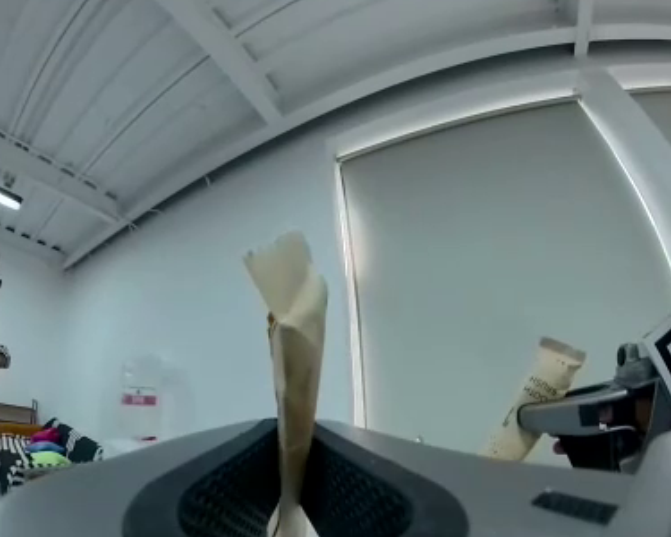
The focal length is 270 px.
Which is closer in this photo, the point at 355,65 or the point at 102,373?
the point at 355,65

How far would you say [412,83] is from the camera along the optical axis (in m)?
1.634

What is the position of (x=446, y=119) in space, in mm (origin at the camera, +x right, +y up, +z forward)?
(719, 940, 1595)

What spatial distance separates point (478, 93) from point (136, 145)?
8.142ft

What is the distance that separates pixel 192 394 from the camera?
4.251 ft

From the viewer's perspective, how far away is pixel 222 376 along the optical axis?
127.5 centimetres

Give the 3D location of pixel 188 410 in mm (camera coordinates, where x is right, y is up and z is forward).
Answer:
(-813, -812, 1262)

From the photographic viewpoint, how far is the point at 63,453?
1355 mm

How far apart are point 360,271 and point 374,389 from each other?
2.009 feet

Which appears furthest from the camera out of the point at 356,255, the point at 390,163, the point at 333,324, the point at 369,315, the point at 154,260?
the point at 154,260

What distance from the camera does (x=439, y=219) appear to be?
1.429m

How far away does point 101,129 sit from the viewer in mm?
1516

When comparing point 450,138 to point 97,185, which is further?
point 97,185

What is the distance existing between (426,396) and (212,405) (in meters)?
1.077

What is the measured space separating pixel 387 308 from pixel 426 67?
4.644ft

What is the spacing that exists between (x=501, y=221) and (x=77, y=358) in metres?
3.837

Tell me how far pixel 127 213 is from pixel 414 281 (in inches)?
103.85

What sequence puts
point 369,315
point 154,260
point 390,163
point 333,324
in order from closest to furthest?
1. point 333,324
2. point 369,315
3. point 390,163
4. point 154,260

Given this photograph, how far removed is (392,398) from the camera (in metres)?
1.158

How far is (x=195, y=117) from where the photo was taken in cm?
168.2

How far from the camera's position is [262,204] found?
1688mm

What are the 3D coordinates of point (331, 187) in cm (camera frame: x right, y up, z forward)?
(-1.4, 46.5, 152.5)

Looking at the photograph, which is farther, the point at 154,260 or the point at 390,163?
the point at 154,260
